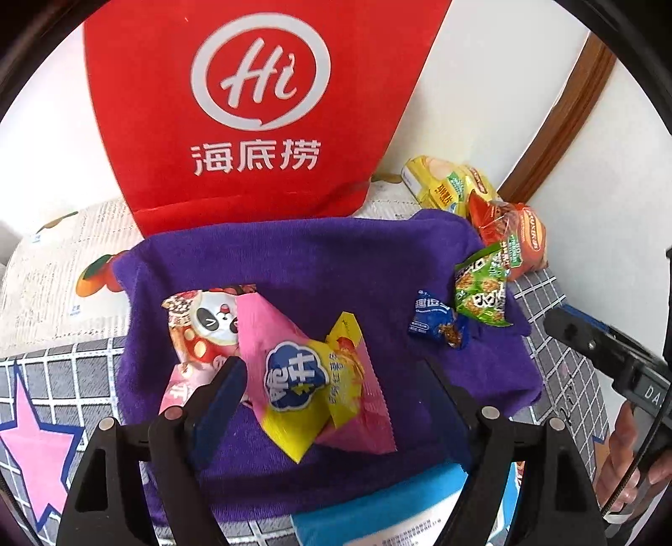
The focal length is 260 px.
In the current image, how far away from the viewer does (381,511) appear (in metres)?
0.098

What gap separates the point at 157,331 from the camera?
0.152m

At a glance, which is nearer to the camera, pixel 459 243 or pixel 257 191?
pixel 257 191

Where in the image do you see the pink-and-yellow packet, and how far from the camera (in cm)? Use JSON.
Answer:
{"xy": [319, 378], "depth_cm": 11.9}

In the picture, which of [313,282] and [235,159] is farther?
[313,282]

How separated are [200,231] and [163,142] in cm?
8.0

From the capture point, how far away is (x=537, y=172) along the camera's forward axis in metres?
0.402

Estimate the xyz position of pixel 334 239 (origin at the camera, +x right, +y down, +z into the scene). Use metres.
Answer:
(0.003, -0.046, 0.223)

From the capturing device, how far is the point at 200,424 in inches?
2.55

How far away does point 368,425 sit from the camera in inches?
5.59

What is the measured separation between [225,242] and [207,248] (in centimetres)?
1.6

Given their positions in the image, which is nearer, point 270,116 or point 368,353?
point 270,116

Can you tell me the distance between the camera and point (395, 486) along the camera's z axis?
118mm

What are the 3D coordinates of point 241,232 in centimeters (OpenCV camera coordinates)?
(-7.2, -4.7, 19.4)

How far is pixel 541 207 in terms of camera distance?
1.436ft

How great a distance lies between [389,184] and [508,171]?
0.380 meters

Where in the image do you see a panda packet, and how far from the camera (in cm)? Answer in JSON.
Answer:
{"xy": [202, 328], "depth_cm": 13.8}

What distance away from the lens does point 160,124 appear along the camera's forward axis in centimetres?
11.1

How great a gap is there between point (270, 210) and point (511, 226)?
0.937ft

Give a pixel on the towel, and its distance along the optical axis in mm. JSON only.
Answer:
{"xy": [336, 261], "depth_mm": 229}
